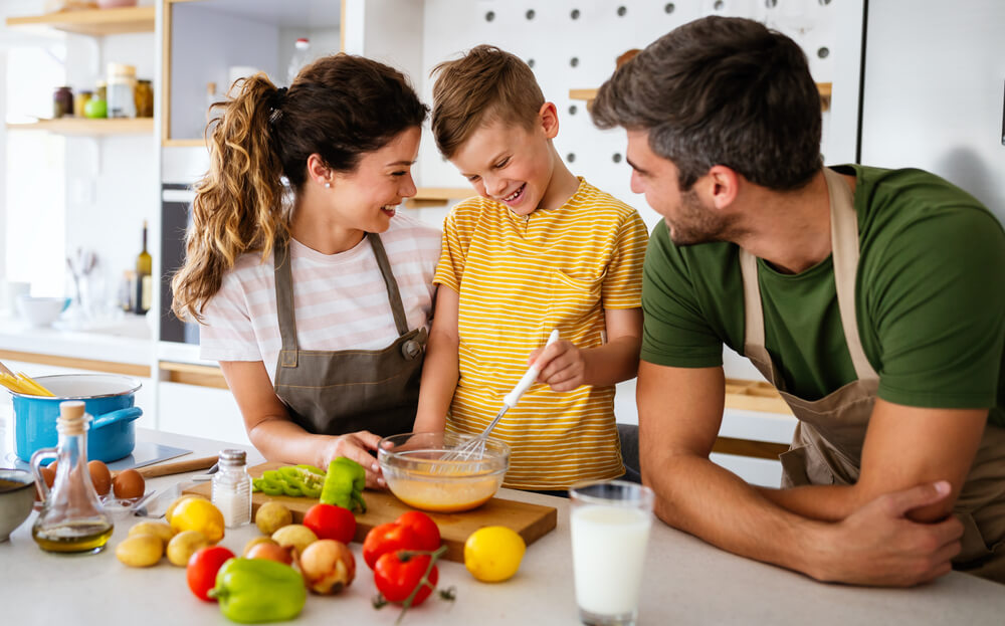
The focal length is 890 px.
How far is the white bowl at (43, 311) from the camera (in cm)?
389.8
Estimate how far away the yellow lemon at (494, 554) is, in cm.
103.5
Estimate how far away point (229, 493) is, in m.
1.207
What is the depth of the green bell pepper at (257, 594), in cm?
91.8
